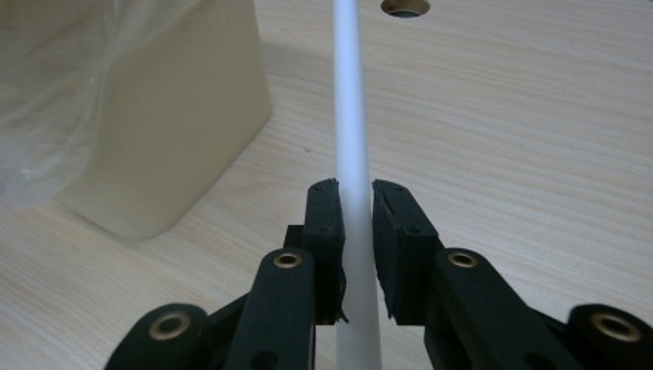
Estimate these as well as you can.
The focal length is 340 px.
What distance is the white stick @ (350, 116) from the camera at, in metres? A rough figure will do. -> 0.13 metres.
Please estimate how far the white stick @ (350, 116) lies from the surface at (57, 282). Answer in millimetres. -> 183 millimetres.
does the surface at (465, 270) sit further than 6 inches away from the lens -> No.
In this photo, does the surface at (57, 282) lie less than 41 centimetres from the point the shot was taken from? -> Yes.
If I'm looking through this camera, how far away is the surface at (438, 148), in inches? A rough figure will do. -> 9 inches.
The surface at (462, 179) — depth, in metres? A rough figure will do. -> 0.21 metres.
